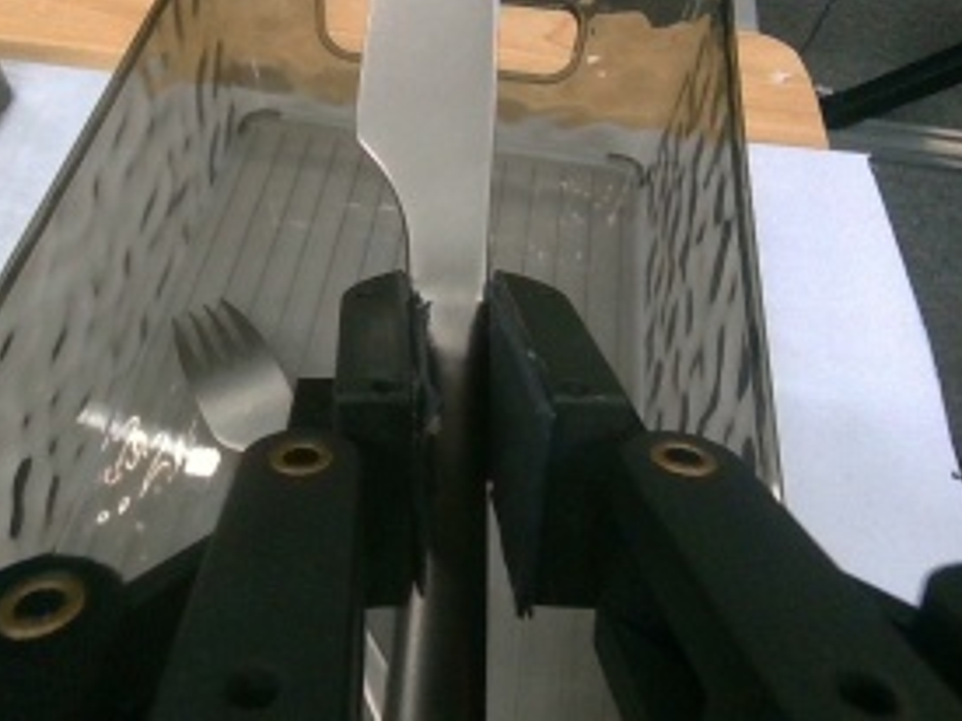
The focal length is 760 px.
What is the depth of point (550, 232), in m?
0.257
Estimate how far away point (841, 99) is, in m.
1.084
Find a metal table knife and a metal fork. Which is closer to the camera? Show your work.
Metal table knife: pixel (435, 110), depth ≈ 9.7 cm
Metal fork: pixel (232, 376), depth ≈ 21.9 cm
Compare the depths: 9.7 < 21.9
Answer: metal table knife
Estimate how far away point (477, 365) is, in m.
0.096
